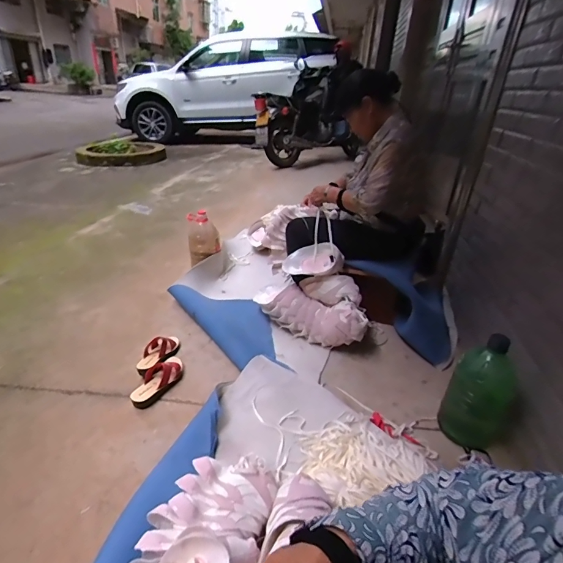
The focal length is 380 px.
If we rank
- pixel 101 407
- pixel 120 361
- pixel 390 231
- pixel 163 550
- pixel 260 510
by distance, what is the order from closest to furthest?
pixel 163 550 → pixel 260 510 → pixel 101 407 → pixel 120 361 → pixel 390 231

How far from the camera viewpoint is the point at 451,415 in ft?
3.602

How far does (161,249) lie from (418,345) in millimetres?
1636

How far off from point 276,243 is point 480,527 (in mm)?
1508

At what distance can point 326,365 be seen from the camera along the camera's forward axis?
4.634ft

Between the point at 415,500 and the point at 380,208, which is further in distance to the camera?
the point at 380,208

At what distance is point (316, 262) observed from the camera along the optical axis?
1.578 meters

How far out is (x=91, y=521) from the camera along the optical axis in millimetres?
906

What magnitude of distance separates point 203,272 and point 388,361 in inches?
39.03

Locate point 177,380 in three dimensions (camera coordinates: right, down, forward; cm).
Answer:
(-36.7, 34.9, 132.8)

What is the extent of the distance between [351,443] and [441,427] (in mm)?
318

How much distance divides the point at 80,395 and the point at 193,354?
1.321 feet

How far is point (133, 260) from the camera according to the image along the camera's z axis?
7.616 feet

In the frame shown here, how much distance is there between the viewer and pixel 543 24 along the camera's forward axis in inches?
55.84

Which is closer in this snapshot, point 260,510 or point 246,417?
point 260,510

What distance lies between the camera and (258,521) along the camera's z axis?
800mm

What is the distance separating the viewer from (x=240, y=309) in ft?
5.470

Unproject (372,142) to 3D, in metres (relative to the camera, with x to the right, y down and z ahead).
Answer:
(0.378, -0.575, 1.552)

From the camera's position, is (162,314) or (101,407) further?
(162,314)

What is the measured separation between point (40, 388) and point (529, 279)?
165.6 cm

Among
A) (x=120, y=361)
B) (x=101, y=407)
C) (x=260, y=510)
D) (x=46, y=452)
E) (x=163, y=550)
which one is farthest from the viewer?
(x=120, y=361)

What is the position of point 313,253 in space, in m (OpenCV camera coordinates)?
(0.133, -0.120, 1.583)

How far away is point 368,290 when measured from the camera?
156.9 centimetres
